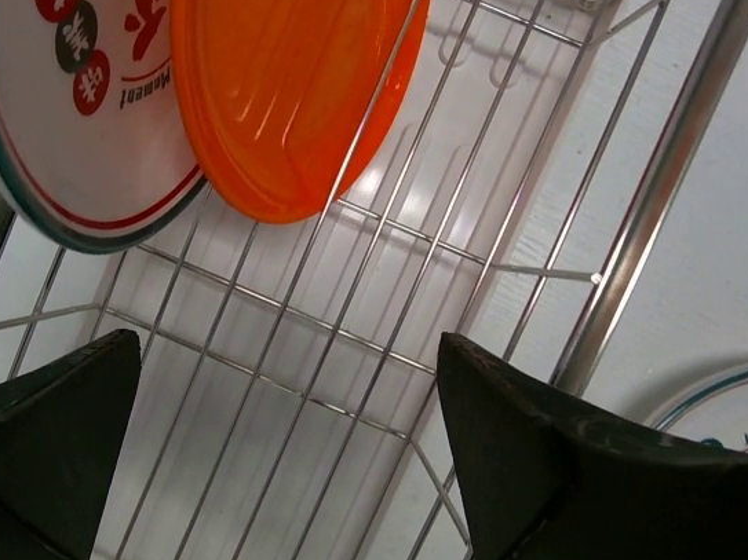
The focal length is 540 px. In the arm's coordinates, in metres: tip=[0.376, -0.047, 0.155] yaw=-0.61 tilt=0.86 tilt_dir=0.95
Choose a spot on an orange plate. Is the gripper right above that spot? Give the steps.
Orange plate: pixel (287, 70)
Spot straight below the gripper: (294, 309)
Gap right in the image: about -0.001 m
Gap up in the image: about 0.098 m
Image right, in the arm's axes = (cos(yaw), sin(yaw)) = (cos(-0.61), sin(-0.61)) = (0.820, -0.573)
Image up, in the arm's axes = (-sin(yaw), cos(yaw)) = (0.573, 0.820)
Move = gap right * image right + gap up * image up = -0.001 * (0.820, -0.573) + 0.098 * (0.573, 0.820) = (0.055, 0.081) m
Target = tip + move = (0.376, -0.047) + (0.055, 0.081) = (0.431, 0.034) m
Distance to move = sqrt(0.055^2 + 0.081^2) = 0.098 m
Lined up (within 0.02 m)? 0.098 >= 0.02, so no
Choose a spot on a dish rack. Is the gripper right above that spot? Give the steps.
Dish rack: pixel (646, 209)
Spot straight below the gripper: (294, 309)
Gap right in the image: about 0.103 m
Gap up in the image: about 0.038 m
Image right, in the arm's axes = (cos(yaw), sin(yaw)) = (cos(-0.61), sin(-0.61)) = (0.820, -0.573)
Image up, in the arm's axes = (-sin(yaw), cos(yaw)) = (0.573, 0.820)
Move = gap right * image right + gap up * image up = 0.103 * (0.820, -0.573) + 0.038 * (0.573, 0.820) = (0.106, -0.028) m
Target = tip + move = (0.376, -0.047) + (0.106, -0.028) = (0.482, -0.075) m
Distance to move = sqrt(0.106^2 + (-0.028)^2) = 0.110 m
Lined up (within 0.02 m)? 0.110 >= 0.02, so no
